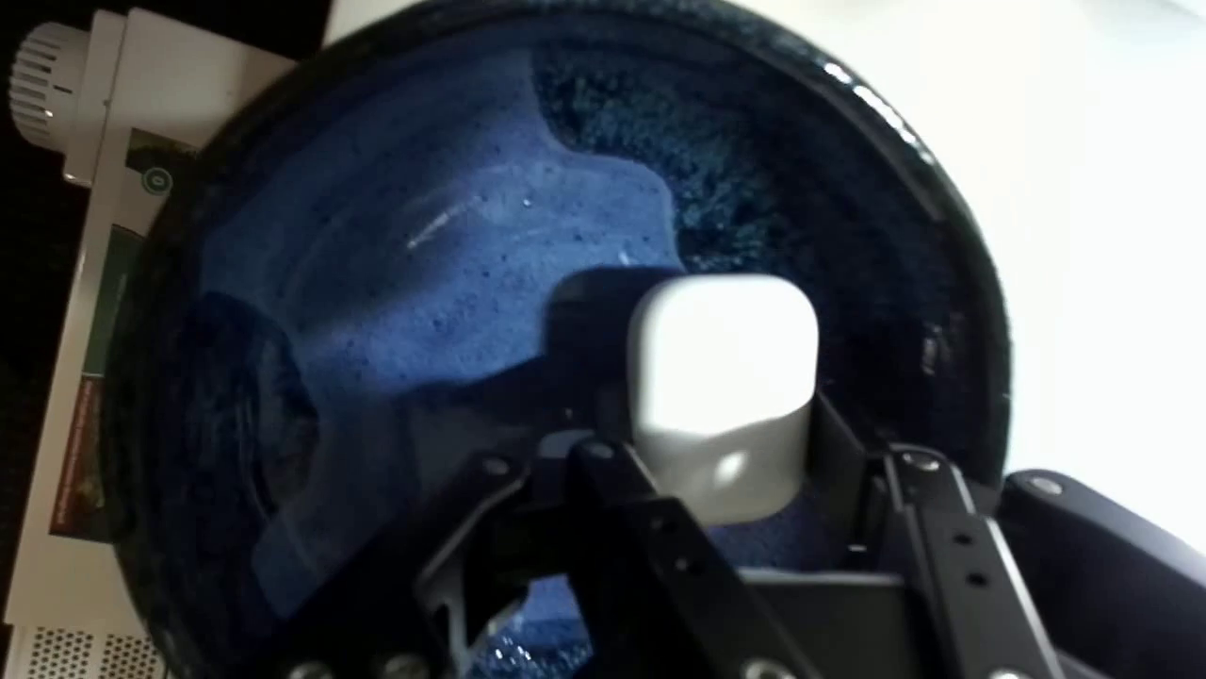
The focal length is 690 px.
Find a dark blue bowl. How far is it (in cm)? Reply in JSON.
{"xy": [521, 157], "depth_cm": 16.6}
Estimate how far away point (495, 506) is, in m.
0.11
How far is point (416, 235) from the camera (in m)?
0.17
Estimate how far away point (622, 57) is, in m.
0.15
